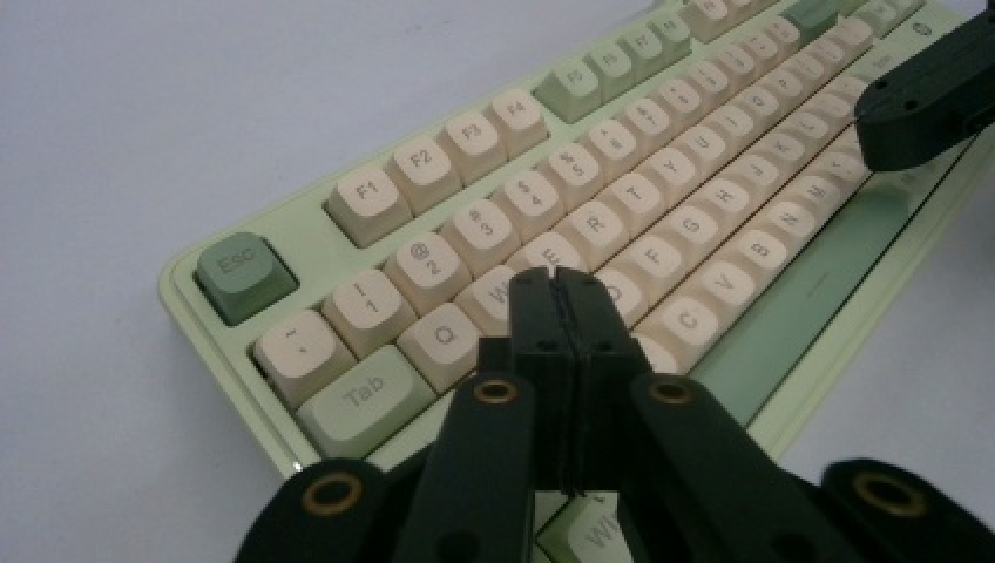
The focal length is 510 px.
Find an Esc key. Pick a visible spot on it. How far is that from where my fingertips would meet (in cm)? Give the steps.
Where the fingertips would meet: pixel (541, 315), depth ≈ 11.4 cm
Esc key: pixel (245, 275), depth ≈ 12.3 cm
Ahead = object depth - fingertip depth = 12.3 - 11.4 = 0.9 cm
Right of the fingertips ≈ -7.1 cm
Down from the fingertips ≈ -0.9 cm
Distance = sqrt(ahead^2 + right^2 + down^2) = sqrt(0.9^2 + (-7.1)^2 + (-0.9)^2) = 7.2 cm
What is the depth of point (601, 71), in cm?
18.2
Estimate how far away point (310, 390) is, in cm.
11.7
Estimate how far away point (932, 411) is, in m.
0.160
